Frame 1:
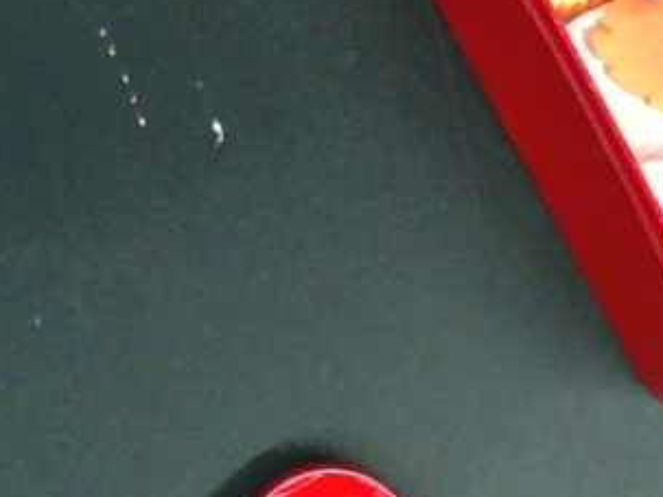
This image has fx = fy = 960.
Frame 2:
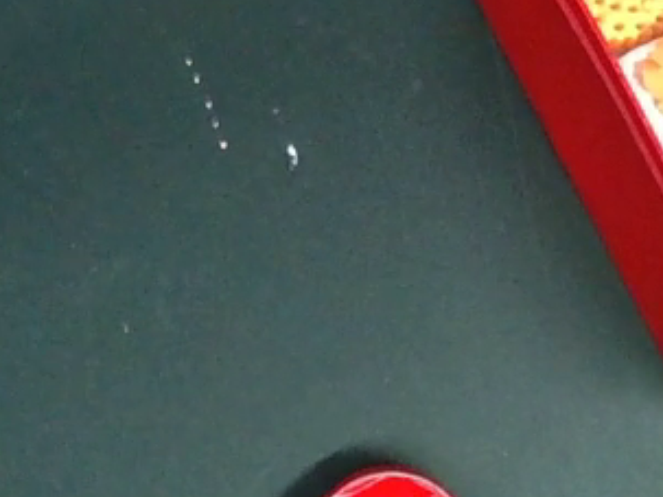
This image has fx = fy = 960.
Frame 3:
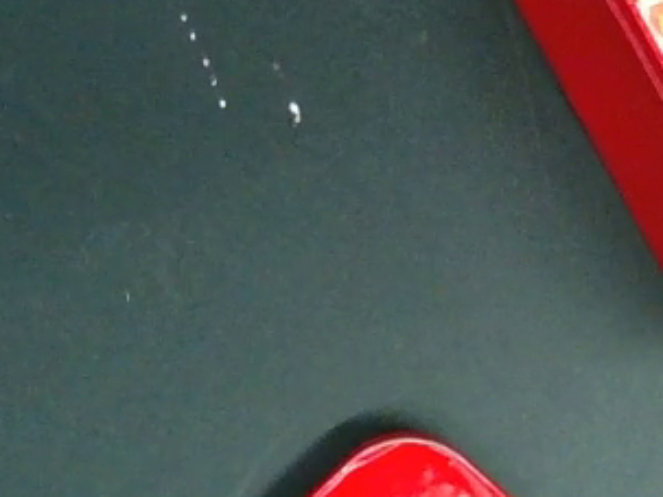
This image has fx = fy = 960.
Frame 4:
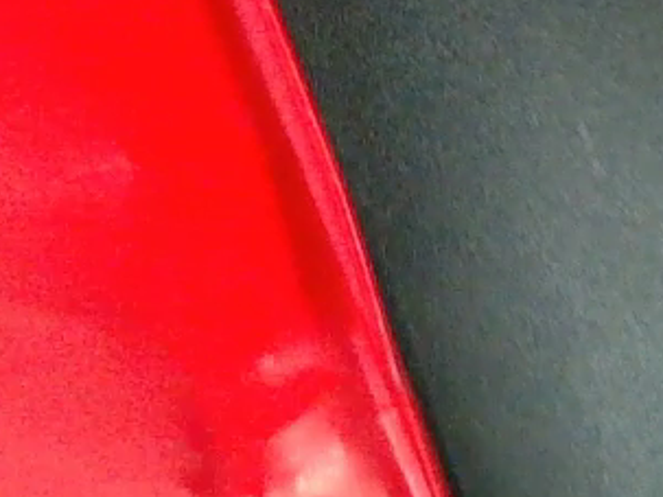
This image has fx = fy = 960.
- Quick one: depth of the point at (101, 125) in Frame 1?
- ~268mm
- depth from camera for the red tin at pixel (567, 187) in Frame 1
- ~253mm
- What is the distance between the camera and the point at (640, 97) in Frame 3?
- ~234mm
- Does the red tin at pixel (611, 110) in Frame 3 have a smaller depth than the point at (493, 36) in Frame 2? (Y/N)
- Y
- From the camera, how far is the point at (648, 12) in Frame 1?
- ~258mm
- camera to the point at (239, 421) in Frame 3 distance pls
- ~274mm
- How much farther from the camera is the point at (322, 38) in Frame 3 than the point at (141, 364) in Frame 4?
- 165mm
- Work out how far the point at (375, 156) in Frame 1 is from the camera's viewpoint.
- ~274mm
